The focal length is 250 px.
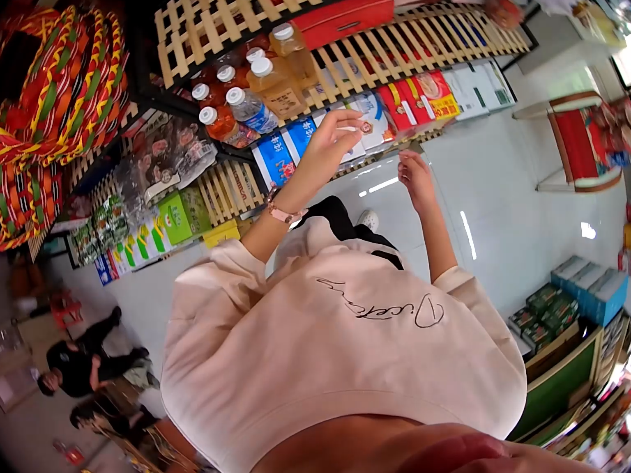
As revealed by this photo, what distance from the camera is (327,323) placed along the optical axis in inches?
9.43

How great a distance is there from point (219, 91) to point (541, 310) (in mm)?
2215

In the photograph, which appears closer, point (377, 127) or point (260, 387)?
point (260, 387)

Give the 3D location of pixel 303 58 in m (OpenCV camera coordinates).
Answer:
(-0.030, -0.417, 0.483)

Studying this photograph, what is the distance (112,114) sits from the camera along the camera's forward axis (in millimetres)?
352

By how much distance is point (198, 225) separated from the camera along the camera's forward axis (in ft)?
3.303

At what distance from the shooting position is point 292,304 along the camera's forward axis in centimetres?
26.1

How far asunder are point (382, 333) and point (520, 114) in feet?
6.084

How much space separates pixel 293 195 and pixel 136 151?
2.659ft

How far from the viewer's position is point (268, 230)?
366mm

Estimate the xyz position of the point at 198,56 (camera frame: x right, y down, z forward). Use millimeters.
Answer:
(-234, -353, 362)

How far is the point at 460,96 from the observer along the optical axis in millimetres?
726

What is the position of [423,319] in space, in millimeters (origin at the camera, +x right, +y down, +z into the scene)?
(126, 97, 265)

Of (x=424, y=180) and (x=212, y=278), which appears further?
(x=424, y=180)

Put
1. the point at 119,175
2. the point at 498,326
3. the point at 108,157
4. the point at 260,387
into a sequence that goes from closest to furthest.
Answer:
1. the point at 260,387
2. the point at 498,326
3. the point at 108,157
4. the point at 119,175

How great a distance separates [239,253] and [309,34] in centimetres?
71.0

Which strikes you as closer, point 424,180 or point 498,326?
point 498,326

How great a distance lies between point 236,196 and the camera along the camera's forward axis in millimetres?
1078

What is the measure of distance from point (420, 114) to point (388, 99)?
0.108 m

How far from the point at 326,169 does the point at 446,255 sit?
30.3 cm

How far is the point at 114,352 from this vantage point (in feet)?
5.767

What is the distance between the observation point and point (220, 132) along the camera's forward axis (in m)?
0.546

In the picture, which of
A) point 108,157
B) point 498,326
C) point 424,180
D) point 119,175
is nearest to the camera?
point 498,326
